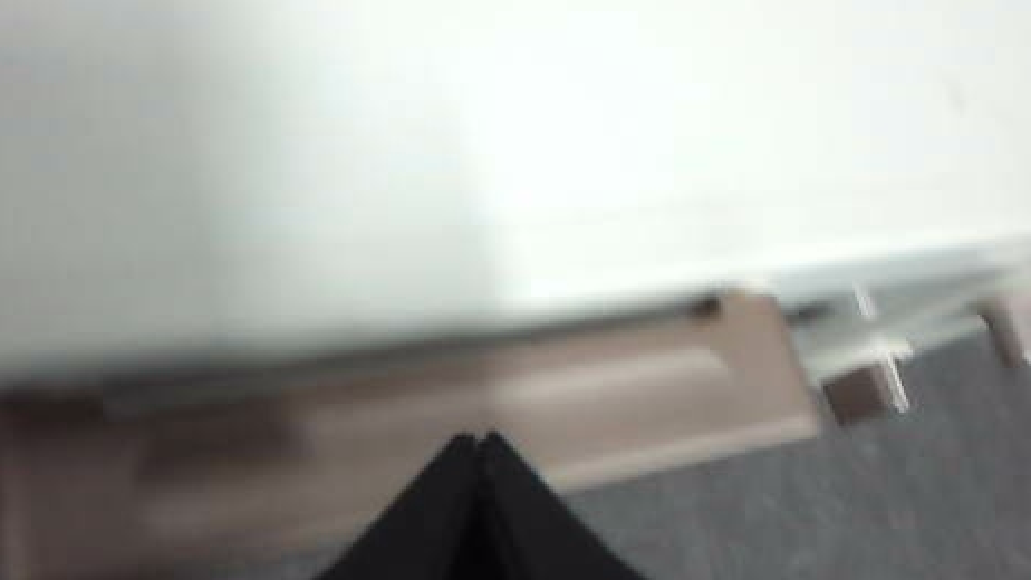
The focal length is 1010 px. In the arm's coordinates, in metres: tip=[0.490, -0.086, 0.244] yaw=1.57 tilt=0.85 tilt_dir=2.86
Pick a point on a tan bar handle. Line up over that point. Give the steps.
Tan bar handle: at (396, 449)
Going straight down, the gripper lands at: (433, 540)
Error right in the image: about -0.004 m
Error up in the image: about 0.015 m
Image right, in the arm's axes = (cos(yaw), sin(yaw)) = (cos(1.57), sin(1.57)) = (0.001, 1.000)
Image up, in the arm's axes = (-sin(yaw), cos(yaw)) = (-1.000, 0.001)
Move = error right * image right + error up * image up = -0.004 * (0.001, 1.000) + 0.015 * (-1.000, 0.001) = (-0.015, -0.004) m
New position = tip + move = (0.490, -0.086) + (-0.015, -0.004) = (0.475, -0.090) m
Distance to move = sqrt((-0.015)^2 + (-0.004)^2) = 0.016 m
Lined up before the move (within 0.02 m)? 0.016 < 0.02, so yes
